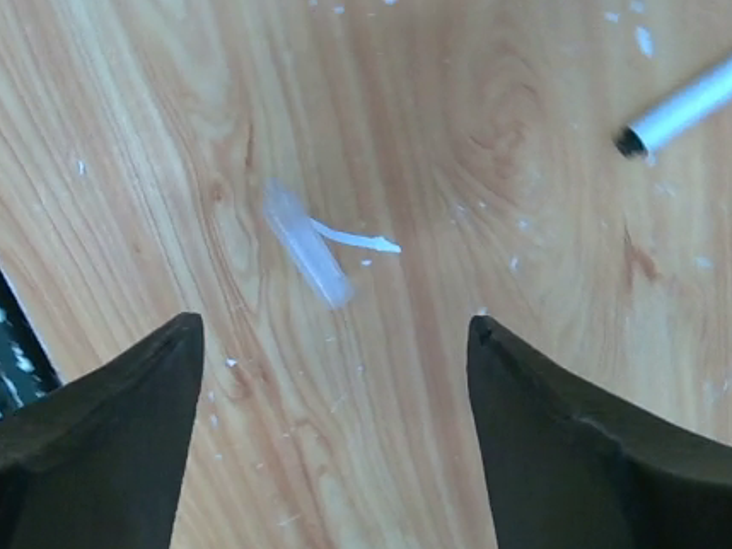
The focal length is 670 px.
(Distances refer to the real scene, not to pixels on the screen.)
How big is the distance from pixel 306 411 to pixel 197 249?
0.074 meters

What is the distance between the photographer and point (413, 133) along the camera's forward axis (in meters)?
0.202

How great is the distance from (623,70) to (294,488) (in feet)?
0.620

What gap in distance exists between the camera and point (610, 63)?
0.200 m

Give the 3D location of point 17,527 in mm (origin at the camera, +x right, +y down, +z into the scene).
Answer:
(-34, 25, 64)

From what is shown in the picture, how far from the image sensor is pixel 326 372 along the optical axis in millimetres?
238

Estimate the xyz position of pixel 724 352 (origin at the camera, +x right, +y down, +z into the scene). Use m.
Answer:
(0.134, 0.029, 0.255)

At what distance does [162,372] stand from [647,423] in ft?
0.251

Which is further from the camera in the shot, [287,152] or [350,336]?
[350,336]

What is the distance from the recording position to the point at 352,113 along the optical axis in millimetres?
197

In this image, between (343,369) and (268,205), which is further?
(343,369)

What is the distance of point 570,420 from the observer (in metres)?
0.090

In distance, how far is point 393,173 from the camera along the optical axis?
0.207 metres

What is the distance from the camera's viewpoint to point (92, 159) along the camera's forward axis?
19.4cm

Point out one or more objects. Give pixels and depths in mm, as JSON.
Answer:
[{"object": "pale scrap", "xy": [307, 242], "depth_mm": 214}]

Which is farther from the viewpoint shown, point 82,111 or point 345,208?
point 345,208

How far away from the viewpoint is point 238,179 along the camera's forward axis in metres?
0.202

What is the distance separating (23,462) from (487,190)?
6.68 inches
